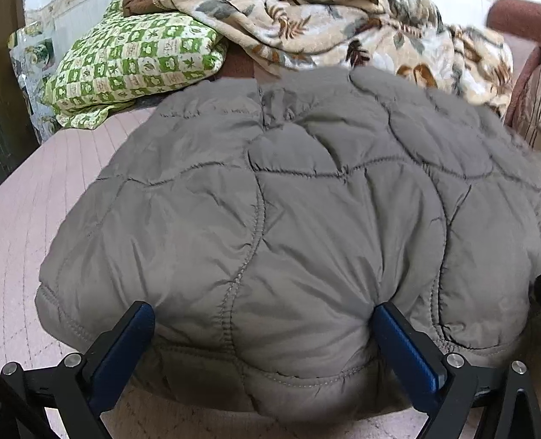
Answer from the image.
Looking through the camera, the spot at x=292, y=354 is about 3.5 inches away.
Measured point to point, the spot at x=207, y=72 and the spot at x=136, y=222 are 18.5 inches apart.
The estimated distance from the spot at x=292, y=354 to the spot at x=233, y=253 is 1.9 inches.
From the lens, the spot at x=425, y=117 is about 6.6 inches away.
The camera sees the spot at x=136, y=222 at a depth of 4.9 inches.
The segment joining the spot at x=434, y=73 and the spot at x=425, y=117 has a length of 18.8 inches.
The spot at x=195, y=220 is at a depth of 4.7 inches.
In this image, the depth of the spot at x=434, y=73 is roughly 18.1 inches.
